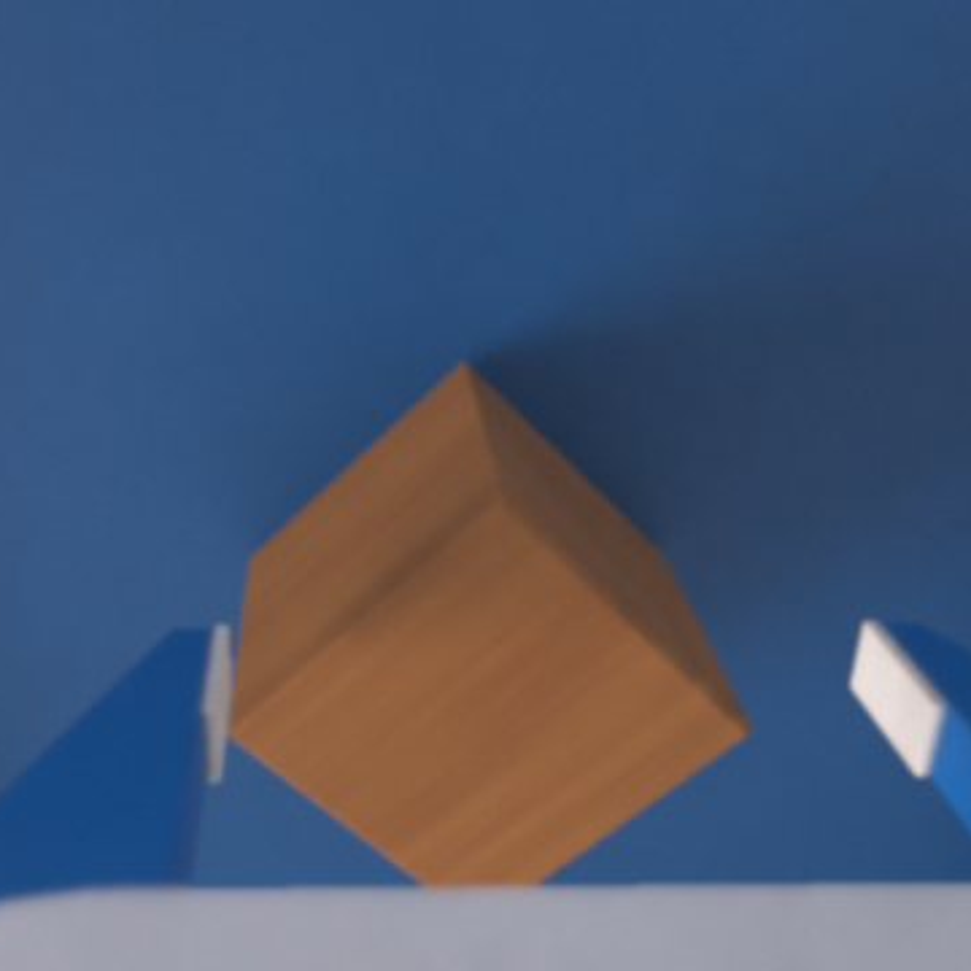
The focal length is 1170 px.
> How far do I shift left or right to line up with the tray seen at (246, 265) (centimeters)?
left: 3.6 cm
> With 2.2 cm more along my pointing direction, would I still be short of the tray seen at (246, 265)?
yes
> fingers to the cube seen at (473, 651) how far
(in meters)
0.008 m
